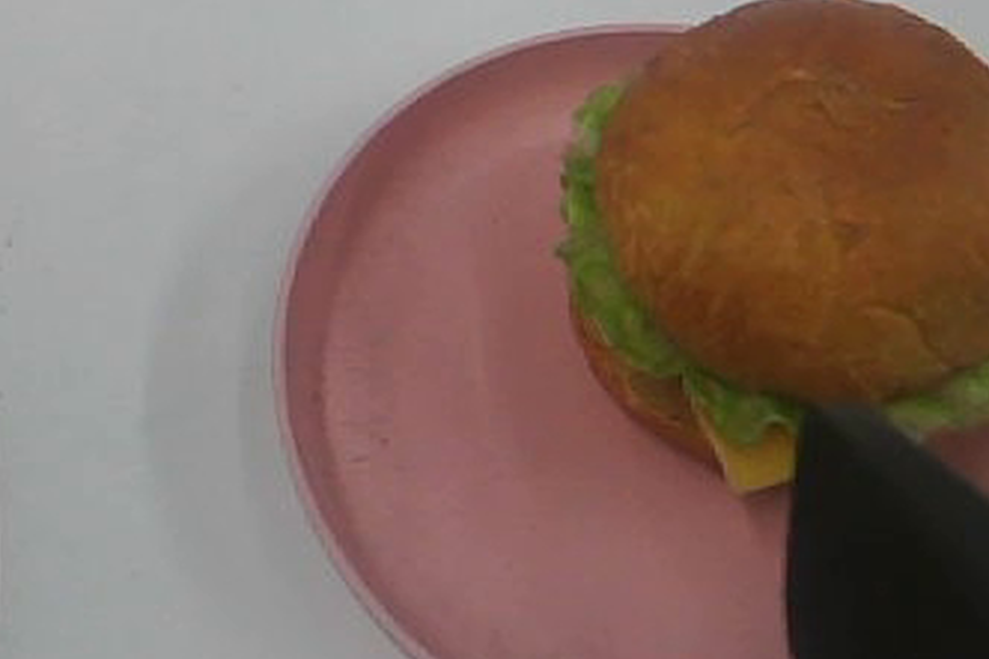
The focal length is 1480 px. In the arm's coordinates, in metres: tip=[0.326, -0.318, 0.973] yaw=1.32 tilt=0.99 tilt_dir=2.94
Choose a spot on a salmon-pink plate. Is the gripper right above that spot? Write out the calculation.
Salmon-pink plate: pixel (454, 478)
Where the gripper would land: below the image
Error right in the image ≈ 0.005 m
Error up in the image ≈ 0.099 m
Image right, in the arm's axes = (cos(yaw), sin(yaw)) = (cos(1.32), sin(1.32)) = (0.248, 0.969)
Image up, in the arm's axes = (-sin(yaw), cos(yaw)) = (-0.969, 0.248)
Move = error right × image right + error up × image up = 0.005 × (0.248, 0.969) + 0.099 × (-0.969, 0.248) = (-0.095, 0.029) m
New position = tip + move = (0.326, -0.318) + (-0.095, 0.029) = (0.231, -0.289) m
Length of the move = √((-0.095)² + 0.029²) = 0.099 m
Lined up (within 0.02 m)? 0.099 ≥ 0.02, so no
